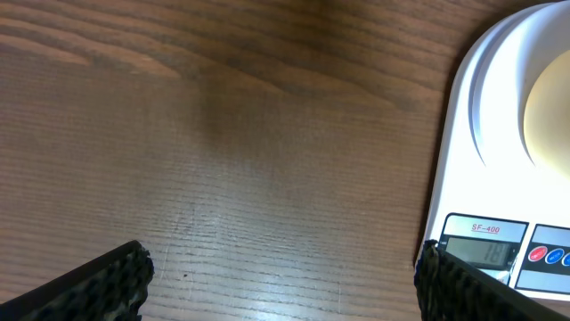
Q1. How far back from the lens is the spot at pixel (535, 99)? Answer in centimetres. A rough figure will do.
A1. roughly 18 cm

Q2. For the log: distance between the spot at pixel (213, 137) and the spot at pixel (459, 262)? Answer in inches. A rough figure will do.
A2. roughly 7 in

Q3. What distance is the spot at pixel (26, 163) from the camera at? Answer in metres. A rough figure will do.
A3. roughly 0.20 m

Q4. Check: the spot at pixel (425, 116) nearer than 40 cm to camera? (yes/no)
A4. yes

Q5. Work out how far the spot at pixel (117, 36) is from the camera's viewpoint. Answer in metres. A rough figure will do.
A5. roughly 0.20 m

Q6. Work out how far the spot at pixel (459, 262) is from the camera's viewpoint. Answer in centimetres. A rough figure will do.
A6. roughly 8 cm

